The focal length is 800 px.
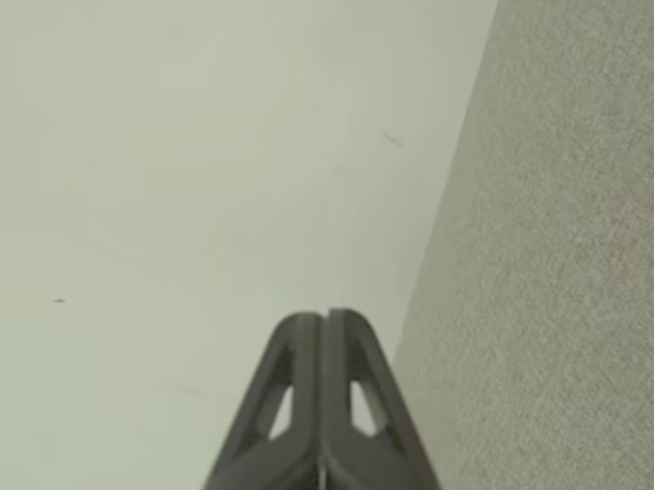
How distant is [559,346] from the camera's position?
277 mm

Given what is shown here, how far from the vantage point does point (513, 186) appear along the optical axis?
0.347 metres

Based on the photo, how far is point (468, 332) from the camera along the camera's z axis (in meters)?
0.372

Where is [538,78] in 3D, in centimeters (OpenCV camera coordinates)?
(9.0, -7.1, 34.4)

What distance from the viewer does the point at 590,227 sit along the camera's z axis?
272 mm

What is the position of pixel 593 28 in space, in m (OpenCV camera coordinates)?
(0.099, -0.080, 0.299)

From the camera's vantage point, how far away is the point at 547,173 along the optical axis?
1.028ft

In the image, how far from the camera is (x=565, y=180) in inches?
11.69

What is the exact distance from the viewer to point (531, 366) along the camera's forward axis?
0.296m

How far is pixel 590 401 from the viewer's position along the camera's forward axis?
24.9cm

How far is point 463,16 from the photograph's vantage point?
55.1 cm
